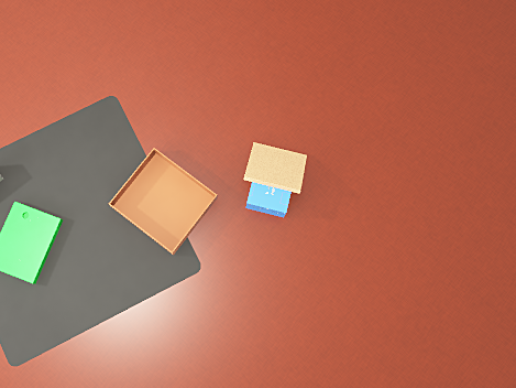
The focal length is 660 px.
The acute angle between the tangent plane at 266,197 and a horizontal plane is 0 degrees.
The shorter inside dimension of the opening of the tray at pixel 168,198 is 99 mm.
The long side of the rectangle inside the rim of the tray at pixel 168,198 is 111 mm.
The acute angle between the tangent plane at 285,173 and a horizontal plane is 34 degrees.
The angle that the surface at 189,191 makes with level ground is 0 degrees.
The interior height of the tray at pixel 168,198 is 24 mm.
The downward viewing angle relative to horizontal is 79 degrees.
